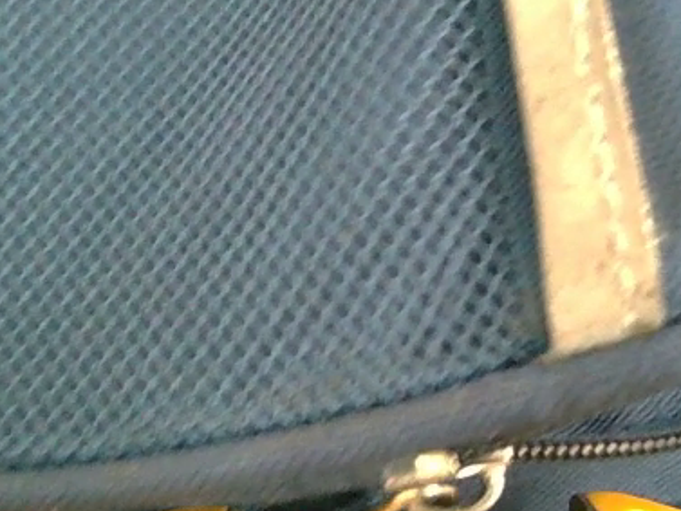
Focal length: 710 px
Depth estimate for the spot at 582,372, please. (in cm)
6.8 centimeters
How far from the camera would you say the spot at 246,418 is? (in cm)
7.4 centimeters
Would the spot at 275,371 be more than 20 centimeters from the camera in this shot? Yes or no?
No
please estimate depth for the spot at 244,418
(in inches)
2.9 inches
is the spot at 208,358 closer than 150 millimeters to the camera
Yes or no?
Yes
